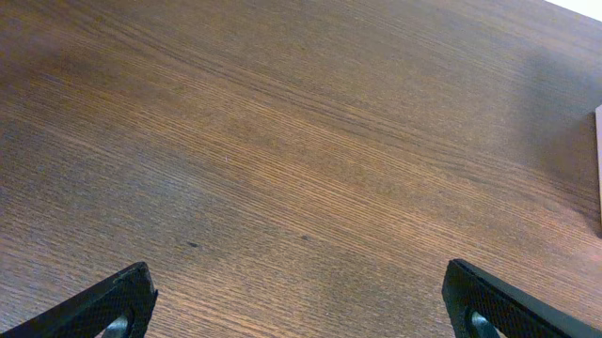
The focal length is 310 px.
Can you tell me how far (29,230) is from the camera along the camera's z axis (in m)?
0.181

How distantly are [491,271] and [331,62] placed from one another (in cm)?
23.3

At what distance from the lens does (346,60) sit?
0.317 metres

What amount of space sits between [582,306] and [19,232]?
38.6cm

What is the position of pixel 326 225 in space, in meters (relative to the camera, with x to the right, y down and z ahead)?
(0.018, 0.040, 0.220)

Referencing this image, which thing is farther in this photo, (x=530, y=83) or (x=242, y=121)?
(x=530, y=83)

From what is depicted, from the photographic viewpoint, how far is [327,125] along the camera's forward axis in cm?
26.8

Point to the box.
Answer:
[600, 141]

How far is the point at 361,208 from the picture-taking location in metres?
0.233

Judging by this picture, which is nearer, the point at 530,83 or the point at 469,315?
the point at 469,315

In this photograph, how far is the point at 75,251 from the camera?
0.593ft

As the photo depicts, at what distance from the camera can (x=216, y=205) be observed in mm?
212

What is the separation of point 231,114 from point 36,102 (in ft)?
0.468

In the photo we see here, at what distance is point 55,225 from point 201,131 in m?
0.111

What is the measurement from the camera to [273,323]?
18.2 cm

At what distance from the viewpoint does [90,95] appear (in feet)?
0.779

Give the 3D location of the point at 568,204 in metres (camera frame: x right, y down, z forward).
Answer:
(0.243, 0.032, 0.276)

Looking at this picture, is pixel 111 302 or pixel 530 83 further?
pixel 530 83
